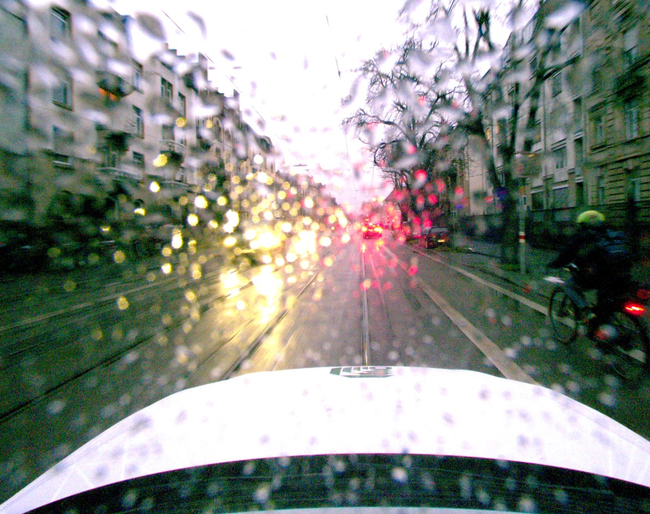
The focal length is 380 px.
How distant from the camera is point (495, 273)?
1122cm

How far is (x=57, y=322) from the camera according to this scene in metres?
7.00

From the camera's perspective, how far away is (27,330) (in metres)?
6.55

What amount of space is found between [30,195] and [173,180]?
1496 centimetres

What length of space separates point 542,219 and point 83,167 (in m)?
26.7

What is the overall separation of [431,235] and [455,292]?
15.4 m

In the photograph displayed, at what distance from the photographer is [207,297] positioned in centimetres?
883

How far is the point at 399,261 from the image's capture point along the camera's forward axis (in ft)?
49.5

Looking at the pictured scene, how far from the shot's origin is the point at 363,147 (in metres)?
31.9

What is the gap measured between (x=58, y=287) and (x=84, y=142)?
16.8m

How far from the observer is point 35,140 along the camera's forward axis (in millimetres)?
20707

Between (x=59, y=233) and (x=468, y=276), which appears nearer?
(x=468, y=276)

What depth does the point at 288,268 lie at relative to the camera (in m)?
14.0

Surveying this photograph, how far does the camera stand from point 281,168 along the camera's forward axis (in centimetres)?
2814

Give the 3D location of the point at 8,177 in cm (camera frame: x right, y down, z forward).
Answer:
(-1523, -387, 1957)

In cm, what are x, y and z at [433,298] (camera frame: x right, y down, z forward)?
(229, 83, 783)

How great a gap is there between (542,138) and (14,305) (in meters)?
33.2

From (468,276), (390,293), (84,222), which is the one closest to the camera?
(390,293)

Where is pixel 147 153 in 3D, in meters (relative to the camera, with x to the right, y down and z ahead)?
(-14.17, -8.36, 31.51)

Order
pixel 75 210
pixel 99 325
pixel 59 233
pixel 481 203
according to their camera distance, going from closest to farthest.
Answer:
pixel 99 325, pixel 59 233, pixel 75 210, pixel 481 203

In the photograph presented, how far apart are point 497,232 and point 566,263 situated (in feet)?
73.0

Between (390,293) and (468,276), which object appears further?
(468,276)
